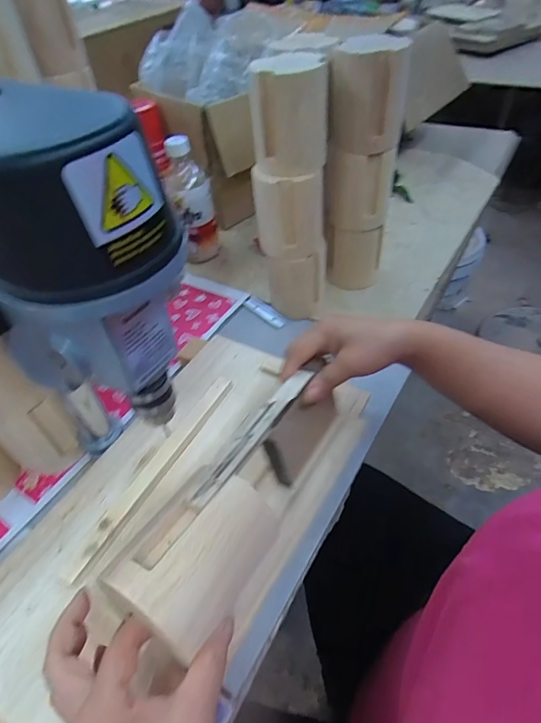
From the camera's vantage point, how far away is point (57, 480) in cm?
45.8

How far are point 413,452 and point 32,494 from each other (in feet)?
3.340

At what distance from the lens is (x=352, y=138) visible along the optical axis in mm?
481

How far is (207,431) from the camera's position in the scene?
451 mm

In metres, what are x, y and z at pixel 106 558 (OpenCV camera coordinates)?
(-0.138, 0.165, 0.359)

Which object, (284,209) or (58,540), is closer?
(58,540)

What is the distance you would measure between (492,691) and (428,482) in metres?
1.061

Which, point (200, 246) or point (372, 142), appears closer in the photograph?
point (372, 142)

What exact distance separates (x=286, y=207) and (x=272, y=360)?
0.179 meters

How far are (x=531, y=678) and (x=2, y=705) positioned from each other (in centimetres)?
34.5

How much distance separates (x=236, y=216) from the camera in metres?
0.758

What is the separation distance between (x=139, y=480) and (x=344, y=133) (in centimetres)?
43.1

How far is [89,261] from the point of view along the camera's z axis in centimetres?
17.6

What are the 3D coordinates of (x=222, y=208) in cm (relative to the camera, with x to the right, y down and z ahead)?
(-8.4, -27.0, 74.9)

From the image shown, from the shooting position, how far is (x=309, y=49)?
458 millimetres

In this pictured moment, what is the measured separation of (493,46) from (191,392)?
1.914 m

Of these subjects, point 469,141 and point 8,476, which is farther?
point 469,141

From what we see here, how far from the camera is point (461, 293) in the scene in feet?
4.326

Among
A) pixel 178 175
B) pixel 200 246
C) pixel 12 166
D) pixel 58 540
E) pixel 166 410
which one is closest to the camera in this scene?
pixel 12 166

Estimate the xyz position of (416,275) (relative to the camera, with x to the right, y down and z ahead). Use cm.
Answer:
(22.7, -13.3, 66.4)

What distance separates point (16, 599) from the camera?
13.85 inches

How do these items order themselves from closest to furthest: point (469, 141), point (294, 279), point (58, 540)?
point (58, 540) → point (294, 279) → point (469, 141)

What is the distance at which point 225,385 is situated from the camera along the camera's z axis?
19.23 inches
